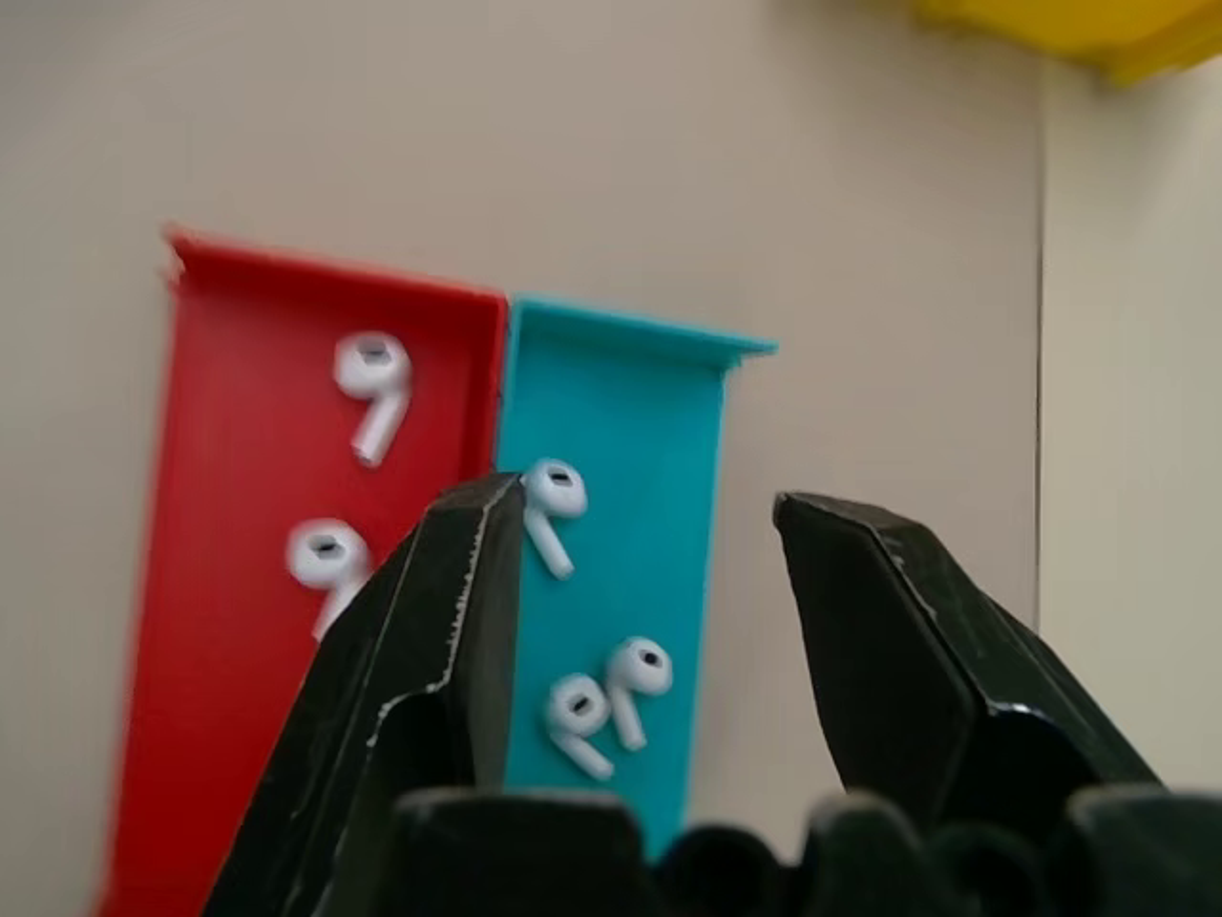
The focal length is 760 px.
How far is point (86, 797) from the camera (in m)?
0.173
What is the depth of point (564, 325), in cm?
19.5
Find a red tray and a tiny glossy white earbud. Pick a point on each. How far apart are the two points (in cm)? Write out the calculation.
Red tray: at (256, 449), depth ~ 18.7 cm
Tiny glossy white earbud: at (579, 711), depth ~ 20.9 cm
Gap in the image plane ~ 10.8 cm
Depth gap = 20.9 - 18.7 = 2.2 cm
Straight-line distance = sqrt(gap in the image plane**2 + depth gap**2) = sqrt(10.8**2 + 2.2**2) = 11.0 cm
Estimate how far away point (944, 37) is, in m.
0.274
